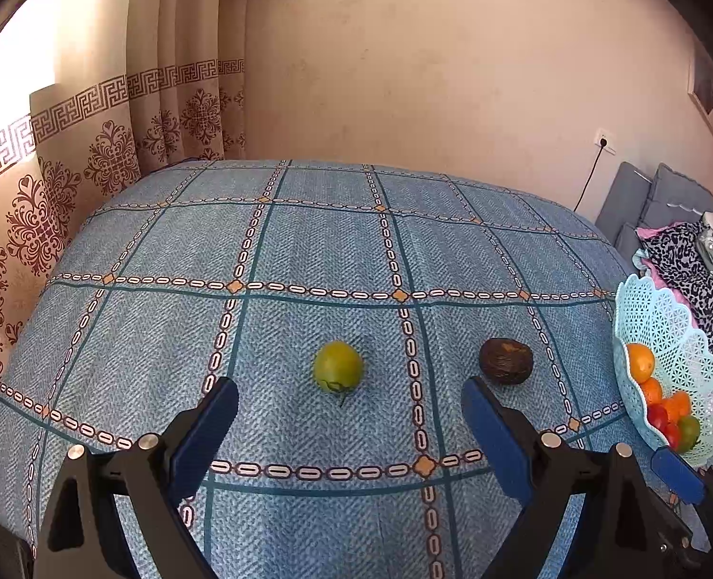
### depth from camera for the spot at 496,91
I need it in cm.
81.3 cm

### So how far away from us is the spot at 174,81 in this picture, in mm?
389 mm

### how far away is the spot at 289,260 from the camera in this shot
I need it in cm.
23.7 cm

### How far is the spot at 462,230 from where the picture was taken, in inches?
12.4 in

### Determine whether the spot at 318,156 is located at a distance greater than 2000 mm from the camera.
Nope

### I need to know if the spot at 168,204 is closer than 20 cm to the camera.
Nope

